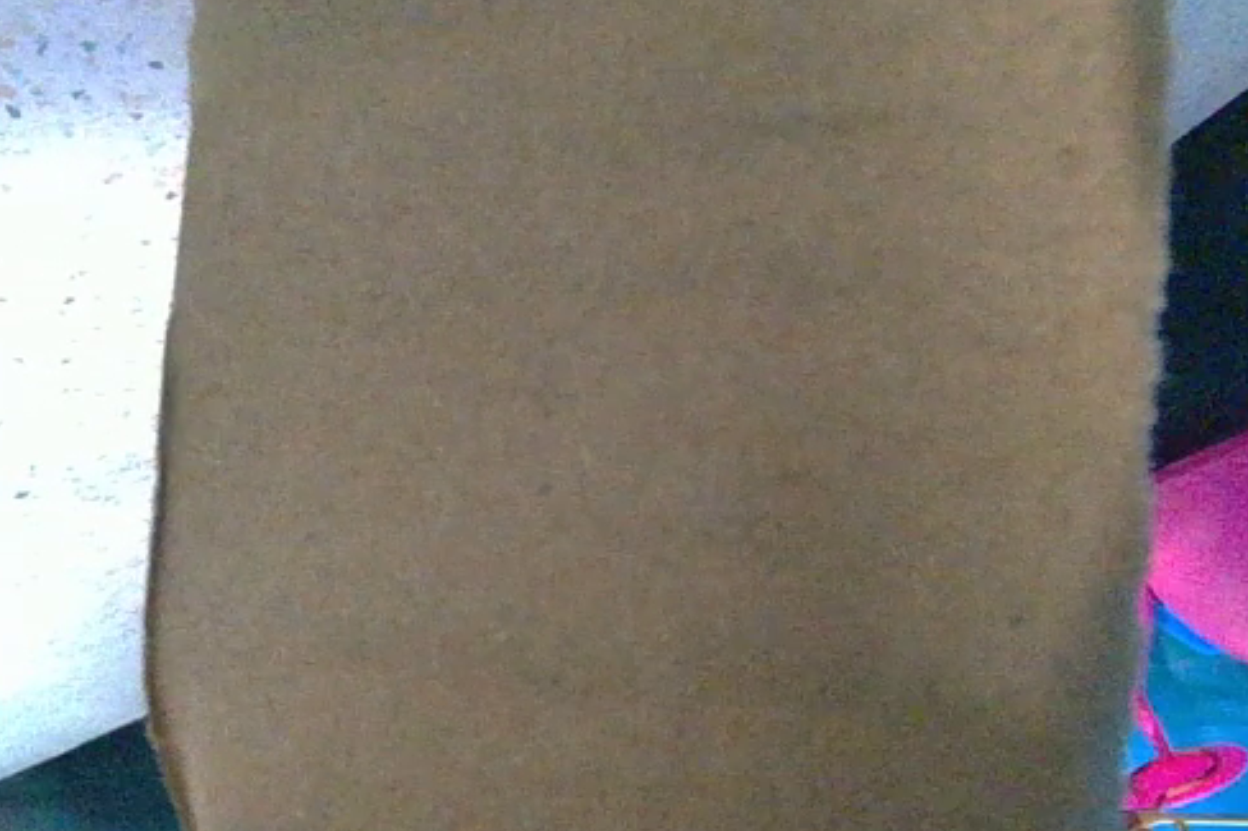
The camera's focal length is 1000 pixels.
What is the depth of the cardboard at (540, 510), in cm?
5.6
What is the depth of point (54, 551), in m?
0.287
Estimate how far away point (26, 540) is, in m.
0.269
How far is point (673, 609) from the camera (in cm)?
5.5
